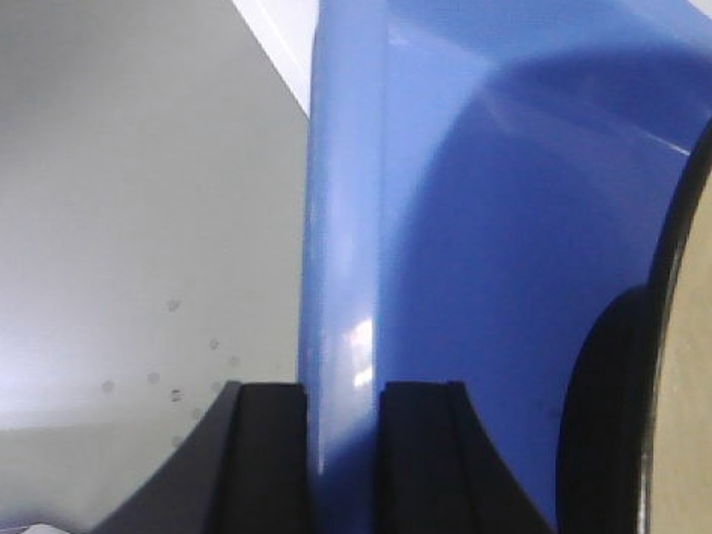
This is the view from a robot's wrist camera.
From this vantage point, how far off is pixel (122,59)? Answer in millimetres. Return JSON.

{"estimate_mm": 1148}

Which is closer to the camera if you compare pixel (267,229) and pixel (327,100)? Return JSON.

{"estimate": "pixel (327,100)"}

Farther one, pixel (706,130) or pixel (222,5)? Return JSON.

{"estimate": "pixel (222,5)"}

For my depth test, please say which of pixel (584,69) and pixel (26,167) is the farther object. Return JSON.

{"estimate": "pixel (26,167)"}

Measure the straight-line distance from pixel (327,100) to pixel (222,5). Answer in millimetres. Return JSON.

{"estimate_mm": 1248}

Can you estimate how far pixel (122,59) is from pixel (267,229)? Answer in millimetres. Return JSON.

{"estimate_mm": 373}

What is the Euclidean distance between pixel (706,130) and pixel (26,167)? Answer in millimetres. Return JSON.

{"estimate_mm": 1056}

